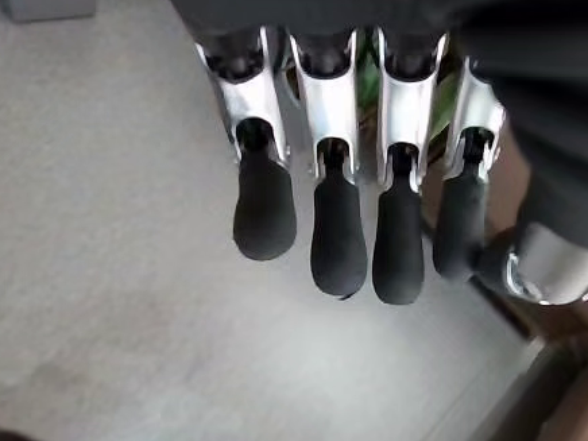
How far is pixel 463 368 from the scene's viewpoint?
2.538ft

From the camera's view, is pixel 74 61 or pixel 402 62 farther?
pixel 74 61

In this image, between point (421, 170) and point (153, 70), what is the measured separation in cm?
76.6

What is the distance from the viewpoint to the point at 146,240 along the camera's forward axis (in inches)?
26.12

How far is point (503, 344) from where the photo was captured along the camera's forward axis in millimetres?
838

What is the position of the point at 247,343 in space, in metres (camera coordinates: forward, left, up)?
(0.647, 0.072, -0.191)

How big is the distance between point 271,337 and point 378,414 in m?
0.227

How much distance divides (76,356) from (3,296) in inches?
4.51

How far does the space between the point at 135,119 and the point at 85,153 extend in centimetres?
10.2

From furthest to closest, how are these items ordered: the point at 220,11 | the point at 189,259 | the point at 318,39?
the point at 189,259 → the point at 318,39 → the point at 220,11

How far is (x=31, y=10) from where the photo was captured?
766mm

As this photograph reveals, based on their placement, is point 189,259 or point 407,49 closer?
point 407,49

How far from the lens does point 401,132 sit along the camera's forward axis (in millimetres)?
135

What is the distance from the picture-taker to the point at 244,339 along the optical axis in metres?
0.648

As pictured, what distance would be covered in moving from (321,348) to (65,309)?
0.371m

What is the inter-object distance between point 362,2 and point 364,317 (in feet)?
2.359

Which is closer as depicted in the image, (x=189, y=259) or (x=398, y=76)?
(x=398, y=76)

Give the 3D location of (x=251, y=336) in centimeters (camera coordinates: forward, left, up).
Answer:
(65.4, 6.6, -18.2)

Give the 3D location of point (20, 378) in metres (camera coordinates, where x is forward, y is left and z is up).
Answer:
(0.531, 0.327, -0.192)

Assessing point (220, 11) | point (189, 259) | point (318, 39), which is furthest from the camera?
point (189, 259)

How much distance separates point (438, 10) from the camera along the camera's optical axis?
0.063m

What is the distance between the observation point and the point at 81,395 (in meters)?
0.543

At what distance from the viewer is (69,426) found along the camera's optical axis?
1.720 feet
